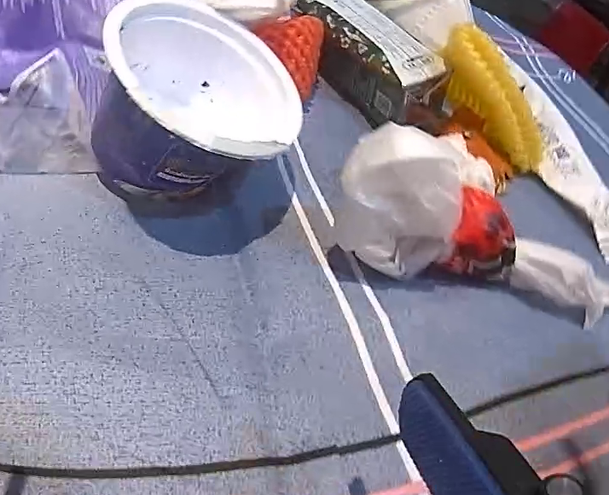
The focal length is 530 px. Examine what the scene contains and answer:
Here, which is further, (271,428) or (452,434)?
(271,428)

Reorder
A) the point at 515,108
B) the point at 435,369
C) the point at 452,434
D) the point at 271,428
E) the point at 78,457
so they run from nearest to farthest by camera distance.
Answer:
the point at 452,434 < the point at 78,457 < the point at 271,428 < the point at 435,369 < the point at 515,108

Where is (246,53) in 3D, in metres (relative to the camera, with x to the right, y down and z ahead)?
(-0.025, -0.092, 0.236)

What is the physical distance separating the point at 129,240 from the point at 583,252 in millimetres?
251

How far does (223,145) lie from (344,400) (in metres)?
0.102

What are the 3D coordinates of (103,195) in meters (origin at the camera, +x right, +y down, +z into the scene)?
(-0.091, -0.024, 0.226)

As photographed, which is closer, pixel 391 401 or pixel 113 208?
pixel 391 401

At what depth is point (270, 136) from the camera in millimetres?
219

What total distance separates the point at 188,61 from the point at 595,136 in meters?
0.360

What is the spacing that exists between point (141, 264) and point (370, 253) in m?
0.093

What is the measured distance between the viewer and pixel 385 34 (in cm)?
30.5

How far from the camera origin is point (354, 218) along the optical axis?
200mm

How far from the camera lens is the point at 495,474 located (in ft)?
0.257

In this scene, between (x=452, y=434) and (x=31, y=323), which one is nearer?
(x=452, y=434)

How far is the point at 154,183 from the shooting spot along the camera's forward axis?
21.5cm

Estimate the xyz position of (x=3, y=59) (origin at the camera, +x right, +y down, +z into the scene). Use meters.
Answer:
(-0.146, -0.095, 0.218)

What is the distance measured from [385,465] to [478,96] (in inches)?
8.28

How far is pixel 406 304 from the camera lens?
8.67 inches

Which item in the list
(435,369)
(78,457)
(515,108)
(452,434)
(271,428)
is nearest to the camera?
(452,434)

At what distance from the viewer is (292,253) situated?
22.9cm

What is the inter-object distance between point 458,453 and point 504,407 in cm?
12.3

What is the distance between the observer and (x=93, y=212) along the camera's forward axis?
0.218 m

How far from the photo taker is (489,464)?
3.18 inches
